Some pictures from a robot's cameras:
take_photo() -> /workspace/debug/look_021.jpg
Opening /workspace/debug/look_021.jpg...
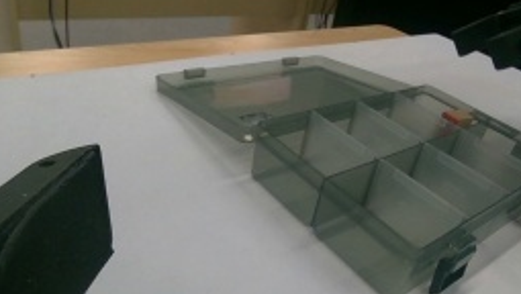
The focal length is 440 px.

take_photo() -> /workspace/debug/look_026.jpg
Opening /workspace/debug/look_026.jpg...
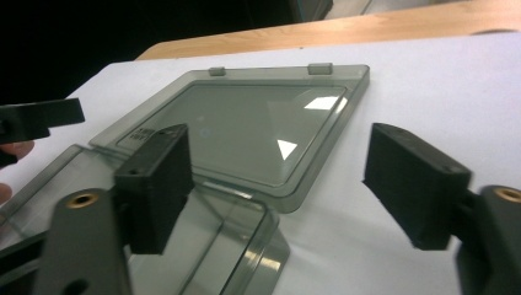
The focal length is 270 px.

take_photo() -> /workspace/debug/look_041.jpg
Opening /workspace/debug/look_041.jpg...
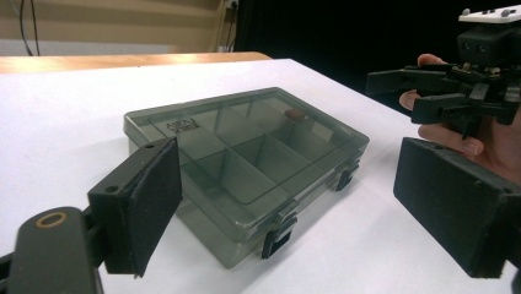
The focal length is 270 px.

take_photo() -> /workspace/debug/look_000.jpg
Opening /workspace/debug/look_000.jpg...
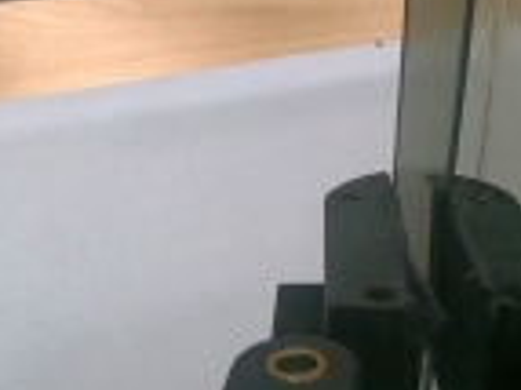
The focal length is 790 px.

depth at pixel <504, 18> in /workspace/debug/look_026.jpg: 9 in
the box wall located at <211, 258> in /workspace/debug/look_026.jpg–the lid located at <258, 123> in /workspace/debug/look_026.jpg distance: 4 in
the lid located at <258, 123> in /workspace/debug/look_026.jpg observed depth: 8 in
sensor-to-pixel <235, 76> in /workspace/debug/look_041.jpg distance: 18 in
